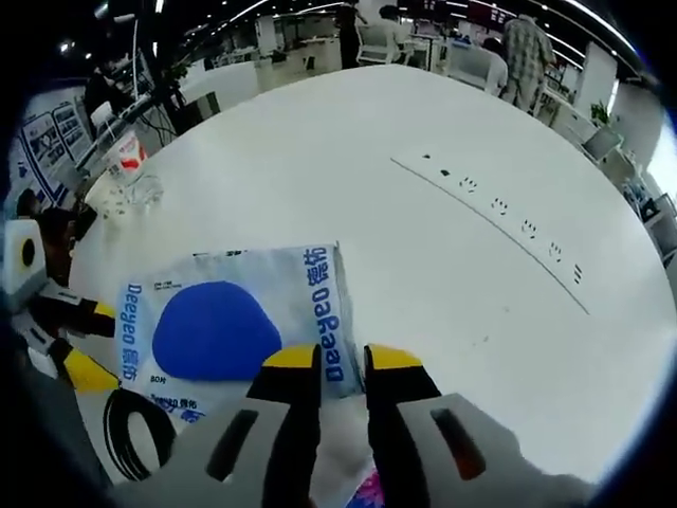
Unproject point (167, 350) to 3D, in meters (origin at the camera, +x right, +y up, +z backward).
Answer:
(-0.128, -0.074, -0.115)

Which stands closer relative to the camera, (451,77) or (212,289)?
(212,289)

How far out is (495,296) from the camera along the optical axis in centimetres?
14.0

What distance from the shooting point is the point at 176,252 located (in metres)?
0.18

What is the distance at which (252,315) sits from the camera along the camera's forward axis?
12.9cm

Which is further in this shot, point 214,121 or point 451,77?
point 451,77

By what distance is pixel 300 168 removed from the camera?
0.762ft

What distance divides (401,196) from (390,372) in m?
0.16

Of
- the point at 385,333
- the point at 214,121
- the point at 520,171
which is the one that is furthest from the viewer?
the point at 214,121

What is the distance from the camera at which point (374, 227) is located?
181mm

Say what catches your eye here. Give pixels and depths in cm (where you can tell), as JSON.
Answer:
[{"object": "clear water bottle", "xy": [127, 160]}, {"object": "packet", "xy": [229, 328], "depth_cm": 12.5}]

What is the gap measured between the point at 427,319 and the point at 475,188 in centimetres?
15.6

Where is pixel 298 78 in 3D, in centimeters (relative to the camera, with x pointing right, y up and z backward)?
(-76.4, 304.0, -307.1)

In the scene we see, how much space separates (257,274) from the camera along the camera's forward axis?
147 millimetres

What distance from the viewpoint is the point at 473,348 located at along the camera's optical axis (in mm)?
122

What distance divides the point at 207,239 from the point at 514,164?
15.55 inches

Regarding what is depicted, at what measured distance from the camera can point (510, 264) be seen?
15.3 cm

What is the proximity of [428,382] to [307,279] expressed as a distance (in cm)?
9.3
